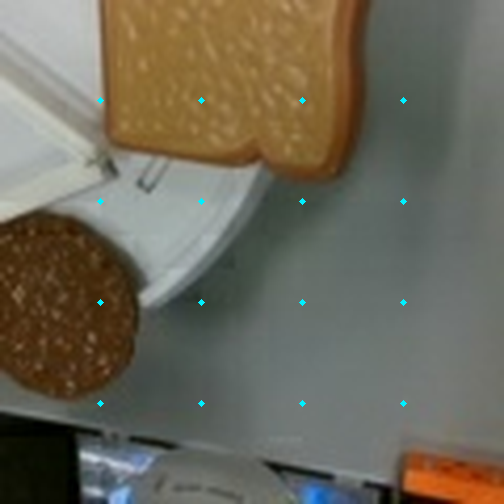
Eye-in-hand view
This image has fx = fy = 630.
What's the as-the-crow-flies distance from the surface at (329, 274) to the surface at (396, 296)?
approx 3.5 centimeters

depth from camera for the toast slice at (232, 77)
It's about 18.3 centimeters away.

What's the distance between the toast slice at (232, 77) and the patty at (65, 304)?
Close to 11.2 centimeters.

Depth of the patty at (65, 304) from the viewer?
Close to 24.1 centimeters.

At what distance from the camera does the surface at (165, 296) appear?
The camera is 23.7 centimeters from the surface at (165, 296).

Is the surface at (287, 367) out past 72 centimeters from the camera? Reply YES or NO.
NO

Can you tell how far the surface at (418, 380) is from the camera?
Estimated at 33.0 centimeters.

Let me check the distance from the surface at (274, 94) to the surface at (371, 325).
The distance is about 17.3 centimeters.

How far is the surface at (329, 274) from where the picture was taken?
Roughly 32.1 centimeters from the viewpoint.

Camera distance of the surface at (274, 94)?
Around 17.9 centimeters.

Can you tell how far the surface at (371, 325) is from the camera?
Maybe 32.5 centimeters.

